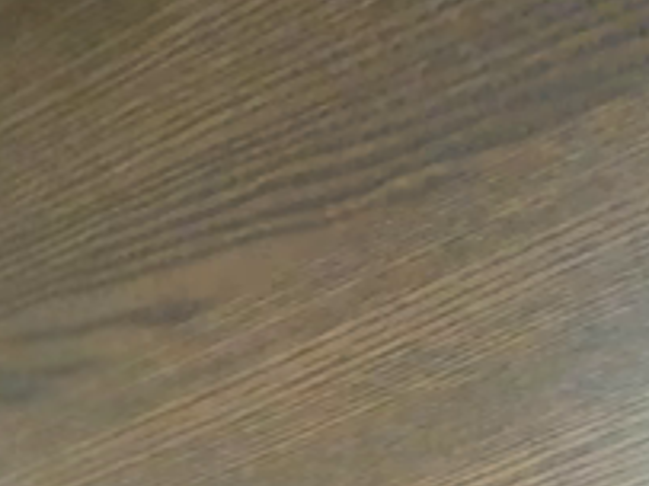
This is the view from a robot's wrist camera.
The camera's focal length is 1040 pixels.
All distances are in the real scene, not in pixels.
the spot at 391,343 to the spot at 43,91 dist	11.1 centimeters
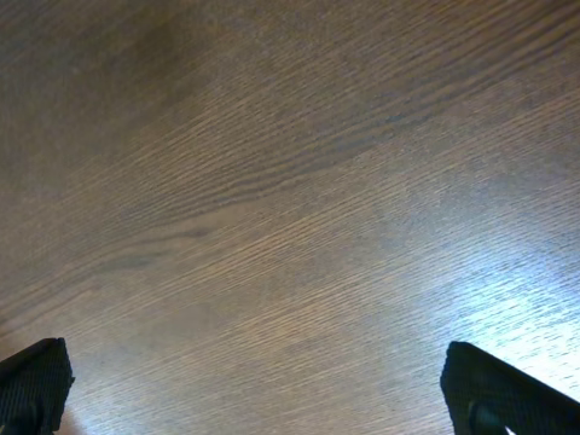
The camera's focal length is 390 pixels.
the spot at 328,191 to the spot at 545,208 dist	13.0 centimeters
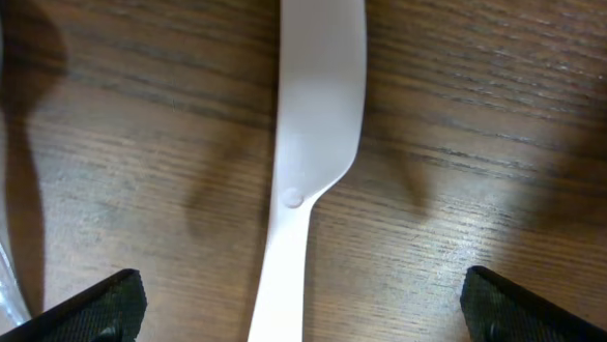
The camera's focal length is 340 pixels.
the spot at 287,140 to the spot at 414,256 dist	5.8 centimeters
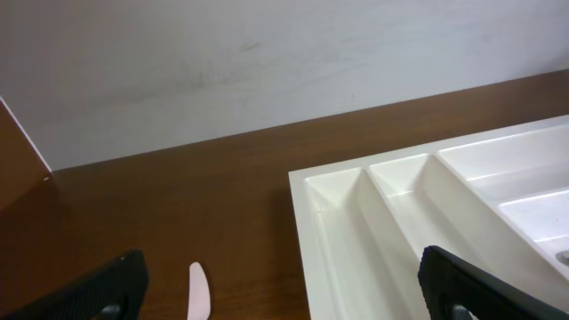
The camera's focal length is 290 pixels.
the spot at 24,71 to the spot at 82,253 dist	41.0 centimeters
